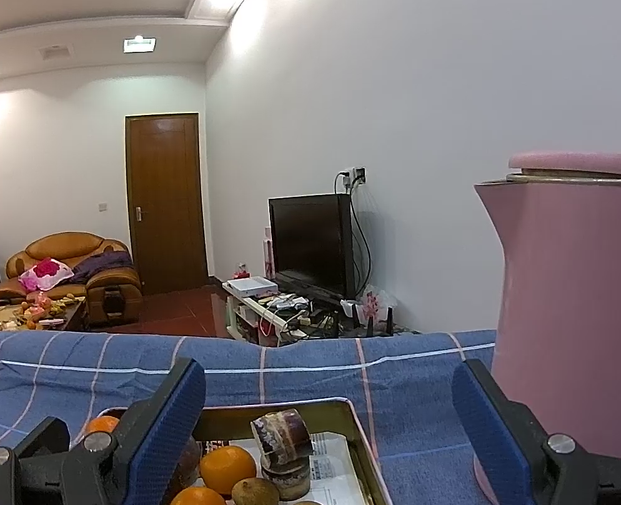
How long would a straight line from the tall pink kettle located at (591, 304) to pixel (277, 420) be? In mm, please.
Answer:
187 mm
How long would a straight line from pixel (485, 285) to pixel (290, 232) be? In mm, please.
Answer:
1129 mm
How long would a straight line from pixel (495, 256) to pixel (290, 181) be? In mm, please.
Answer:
1520 mm
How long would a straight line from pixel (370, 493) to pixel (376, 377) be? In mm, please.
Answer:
111 mm
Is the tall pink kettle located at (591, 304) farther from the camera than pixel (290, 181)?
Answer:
no
